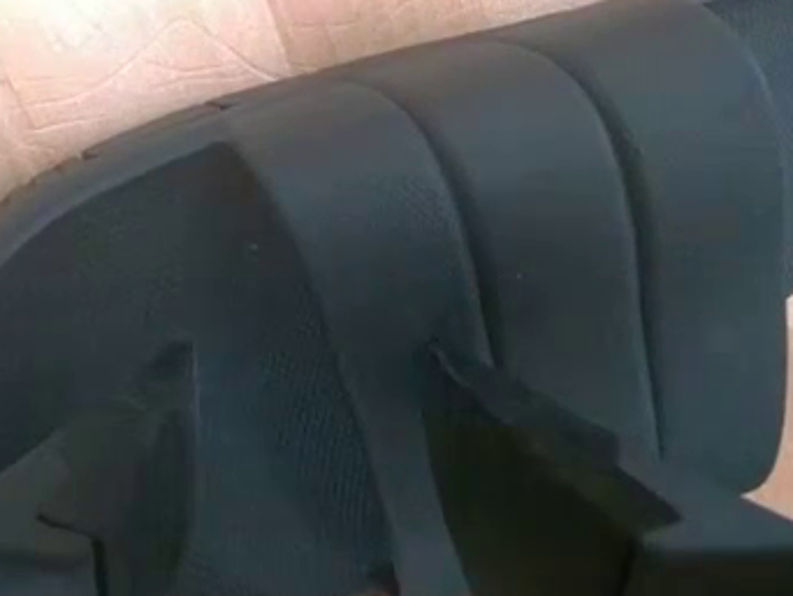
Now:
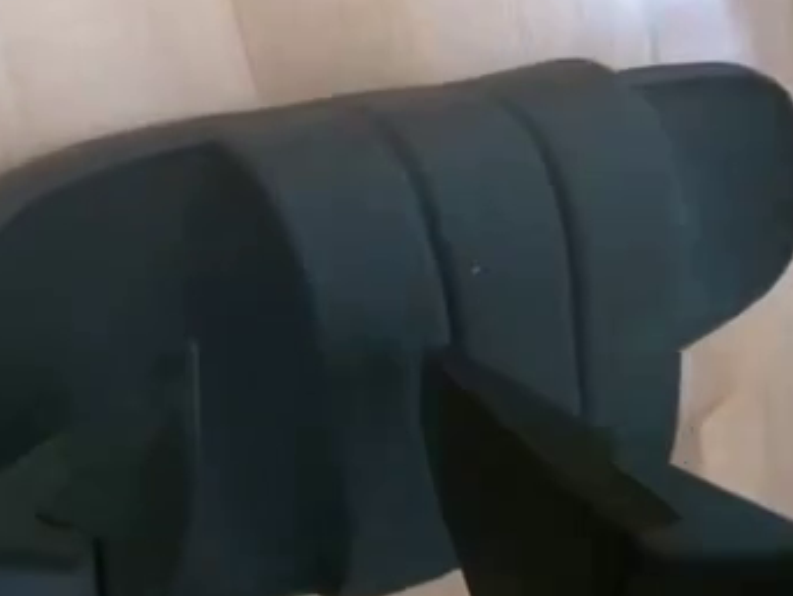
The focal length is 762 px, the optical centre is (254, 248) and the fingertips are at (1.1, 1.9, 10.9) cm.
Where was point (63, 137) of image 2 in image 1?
[71, 144]
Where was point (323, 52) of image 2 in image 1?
[366, 5]
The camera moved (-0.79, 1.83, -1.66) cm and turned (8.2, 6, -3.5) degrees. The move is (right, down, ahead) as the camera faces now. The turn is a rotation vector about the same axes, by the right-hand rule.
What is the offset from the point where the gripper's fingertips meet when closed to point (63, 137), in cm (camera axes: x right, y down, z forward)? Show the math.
Match in image 1: (71, 144)
Lens distortion: small
With the camera's turn undone = (71, 144) rotated by (-8.2, -6, 3.5) degrees = (-10, 239)
Parallax in y = 239 - 137 = 102 px
Pixels from centre = 239 - 248 = -9 px
Depth = (focal length * move down - pixels from centre * move ahead) / parallax = (762 * 1.83 - (-9) * (-1.66)) / 102 = (1394.46 - 14.94) / 102 = 1379.52 / 102 = 13.5 cm
Right of the camera = (x - centre x) * depth / focal length = (63 - 254) * 13.5 / 762 = -3.4 cm
Down from the camera = (y - centre y) * depth / focal length = (137 - 248) * 13.5 / 762 = -2.0 cm
From the fingertips = (right, down, depth) - fingertips = (-3.4, -2.0, 13.5) - (1.1, 1.9, 10.9) = (-4.5, -3.9, 2.6) cm
Between the fingers? no
